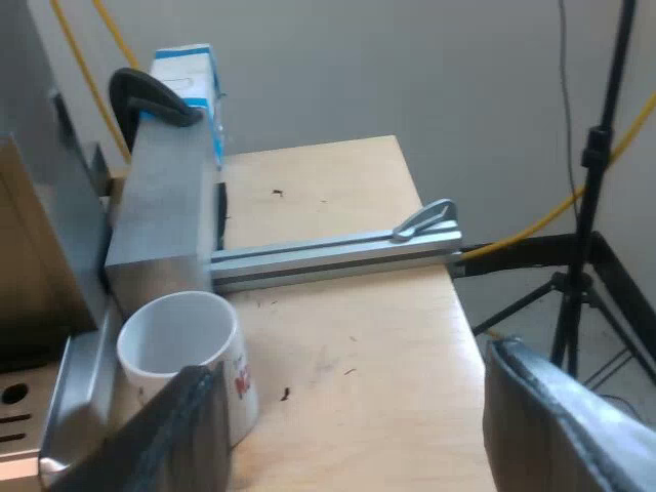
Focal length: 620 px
| line length the mug at pixel (x=179, y=338) to point (x=481, y=36) (inches) | 40.6 |
| the mug at pixel (x=179, y=338)/the wall at pixel (x=410, y=72) closer to camera | mug |
| less depth (point (x=241, y=159) vs point (x=481, y=36)) | point (x=241, y=159) |
| point (x=243, y=299) vs point (x=315, y=173) nearer | point (x=243, y=299) |
| sensor-to-point (x=496, y=434) distance (inches) | 4.6 |
| depth at point (x=436, y=269) (inches) | 23.7 |
| camera depth of point (x=458, y=195) (inches) | 59.9 |
